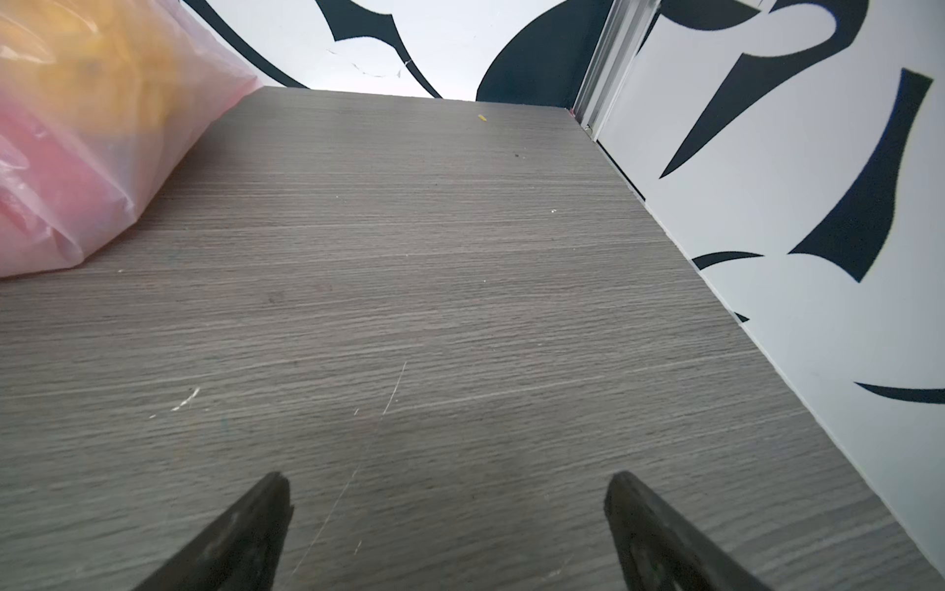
Which direction and how far sideways to align the fingertips with the plastic bag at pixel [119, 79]? Answer: left 165 millimeters
Ignoring left-right and up-down, how far ahead of the fingers along the gripper's pointing direction is the plastic bag? Answer: around 122 millimeters
Vertically, in the gripper's view, how far is the plastic bag from the jaws' center line? Answer: up 105 millimeters
